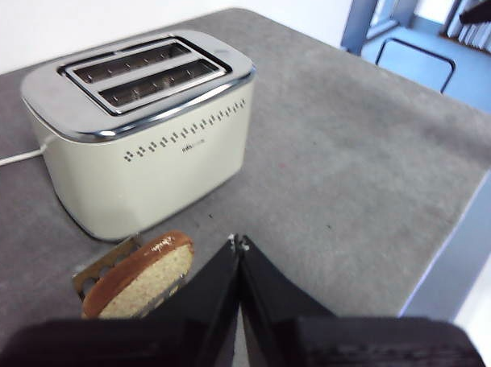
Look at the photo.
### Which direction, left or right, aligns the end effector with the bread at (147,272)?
left

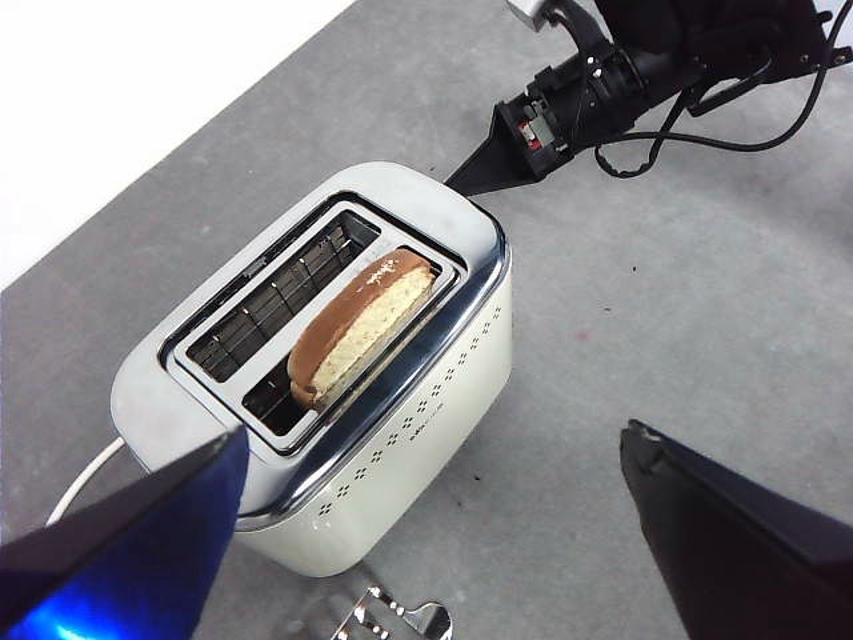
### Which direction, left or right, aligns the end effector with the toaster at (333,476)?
left

